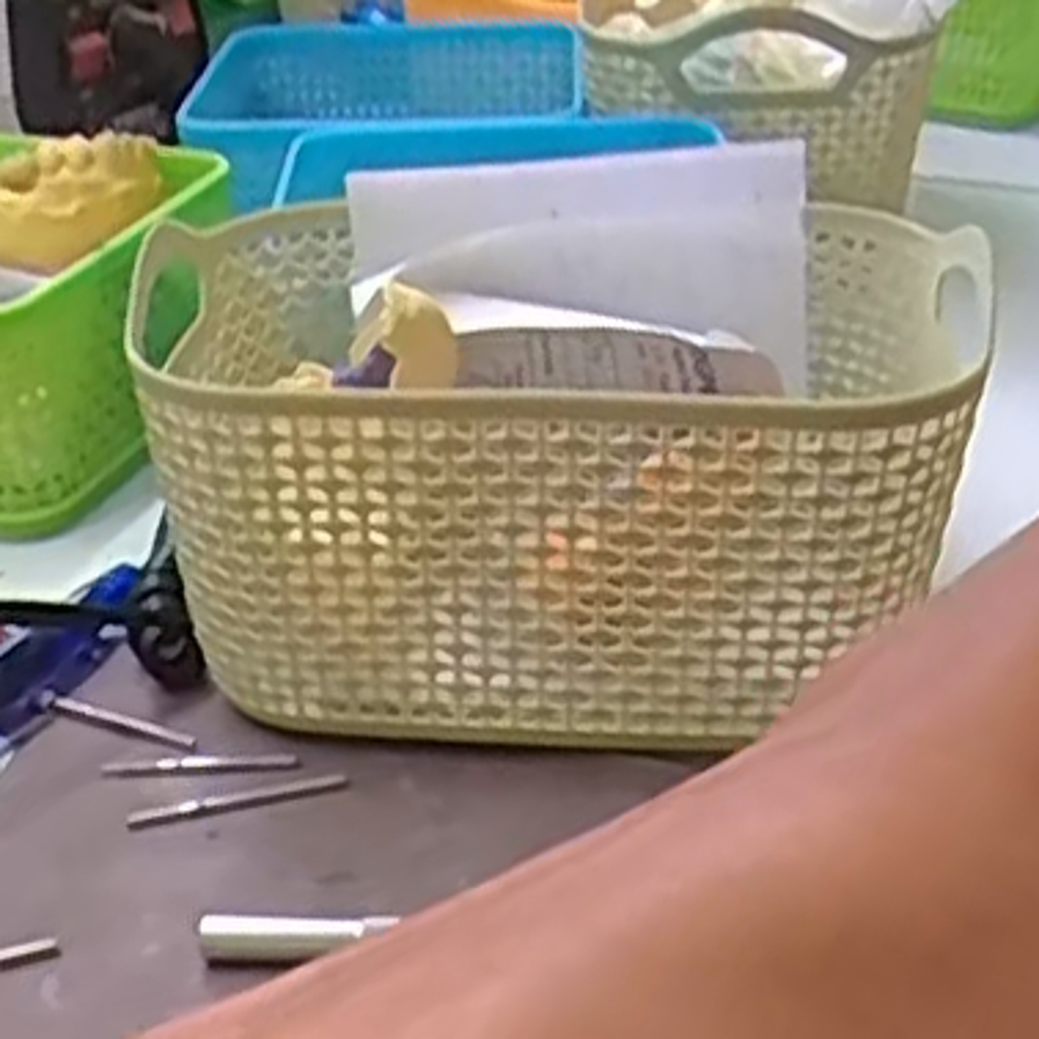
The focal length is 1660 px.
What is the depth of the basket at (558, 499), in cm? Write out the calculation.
Edge pixels: (125, 362), (991, 373)
Actual size ≈ 18.9 cm
Size in the image = √((991 − 125)² + (373 − 362)²) = 866 px
Depth = focal length × actual size / size in the image = 1660 × 18.9 / 866 = 36.2 cm
